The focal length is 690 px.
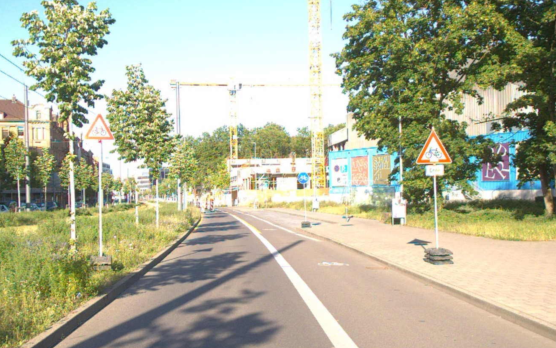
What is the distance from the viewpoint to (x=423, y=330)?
26.8 ft

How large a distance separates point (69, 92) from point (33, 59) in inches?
37.7

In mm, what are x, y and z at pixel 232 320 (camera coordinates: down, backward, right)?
(1774, -8664, -583)

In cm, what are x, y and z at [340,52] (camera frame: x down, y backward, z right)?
(-661, -3970, 356)

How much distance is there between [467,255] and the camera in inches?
666

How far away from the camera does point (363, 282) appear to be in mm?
13113

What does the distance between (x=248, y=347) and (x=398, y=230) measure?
22244 millimetres

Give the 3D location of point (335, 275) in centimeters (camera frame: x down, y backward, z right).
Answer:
(202, -1443, 120)

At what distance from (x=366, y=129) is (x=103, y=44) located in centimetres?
2570

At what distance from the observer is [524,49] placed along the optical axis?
26.9 meters

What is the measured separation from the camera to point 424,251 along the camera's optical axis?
61.3ft

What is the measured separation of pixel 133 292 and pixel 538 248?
11.8m

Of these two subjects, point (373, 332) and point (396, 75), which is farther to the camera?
point (396, 75)

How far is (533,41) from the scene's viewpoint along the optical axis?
1129 inches

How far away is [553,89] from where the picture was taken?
28.0m

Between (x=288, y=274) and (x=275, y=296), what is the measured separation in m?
3.39

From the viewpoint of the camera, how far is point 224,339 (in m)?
7.47

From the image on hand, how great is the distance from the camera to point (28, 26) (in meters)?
14.0

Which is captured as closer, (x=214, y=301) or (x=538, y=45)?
(x=214, y=301)

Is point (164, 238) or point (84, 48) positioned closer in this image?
point (84, 48)

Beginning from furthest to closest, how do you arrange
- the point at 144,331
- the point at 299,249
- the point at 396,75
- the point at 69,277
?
the point at 396,75, the point at 299,249, the point at 69,277, the point at 144,331

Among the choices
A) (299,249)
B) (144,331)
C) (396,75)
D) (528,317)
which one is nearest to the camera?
(144,331)

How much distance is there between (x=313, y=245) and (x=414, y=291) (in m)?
11.8
